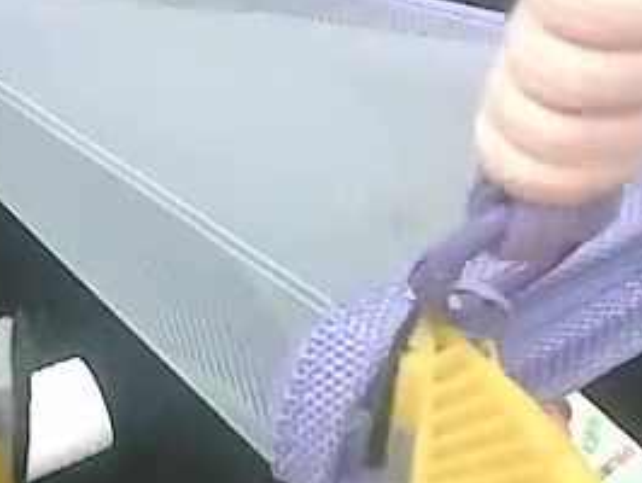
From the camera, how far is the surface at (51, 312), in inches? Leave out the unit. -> 10
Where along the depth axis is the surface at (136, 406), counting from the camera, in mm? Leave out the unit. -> 248
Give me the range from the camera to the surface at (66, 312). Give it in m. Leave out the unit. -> 0.26
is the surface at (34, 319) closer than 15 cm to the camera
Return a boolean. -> False
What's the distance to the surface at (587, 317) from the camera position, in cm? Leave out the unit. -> 18
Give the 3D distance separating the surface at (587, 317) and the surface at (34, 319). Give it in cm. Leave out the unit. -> 14
